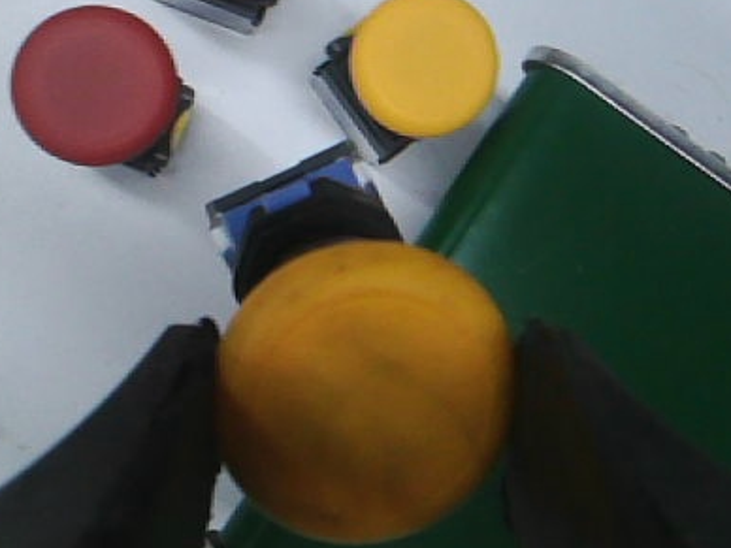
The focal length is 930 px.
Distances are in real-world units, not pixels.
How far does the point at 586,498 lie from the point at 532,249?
16.3 cm

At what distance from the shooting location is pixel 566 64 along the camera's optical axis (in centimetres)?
24.4

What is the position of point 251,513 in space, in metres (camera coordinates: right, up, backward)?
(-0.028, -0.059, -0.240)

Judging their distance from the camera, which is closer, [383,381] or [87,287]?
[383,381]

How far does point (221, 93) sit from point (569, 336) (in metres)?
0.210

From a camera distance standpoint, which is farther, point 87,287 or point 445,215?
point 87,287

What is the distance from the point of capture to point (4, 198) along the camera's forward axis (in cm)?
28.7

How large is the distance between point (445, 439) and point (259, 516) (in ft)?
0.435

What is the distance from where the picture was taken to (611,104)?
0.244 m

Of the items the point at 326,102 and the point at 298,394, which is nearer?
the point at 298,394

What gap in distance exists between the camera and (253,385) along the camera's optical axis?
0.112 metres

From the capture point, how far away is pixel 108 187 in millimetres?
292

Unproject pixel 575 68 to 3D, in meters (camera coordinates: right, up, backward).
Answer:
(0.056, 0.055, -0.243)

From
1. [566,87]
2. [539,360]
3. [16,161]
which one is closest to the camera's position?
[539,360]

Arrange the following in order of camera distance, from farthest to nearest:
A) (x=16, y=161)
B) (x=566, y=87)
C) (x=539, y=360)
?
(x=16, y=161), (x=566, y=87), (x=539, y=360)

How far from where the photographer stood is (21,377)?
11.47 inches

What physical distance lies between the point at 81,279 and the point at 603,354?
0.159 meters

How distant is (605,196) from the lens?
0.246m

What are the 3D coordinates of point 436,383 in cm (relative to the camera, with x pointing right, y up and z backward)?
(0.9, -1.3, -11.5)

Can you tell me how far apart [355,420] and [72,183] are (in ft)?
0.668

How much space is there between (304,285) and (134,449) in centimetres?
3.5

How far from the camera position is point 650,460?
0.272ft

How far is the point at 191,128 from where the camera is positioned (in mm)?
296
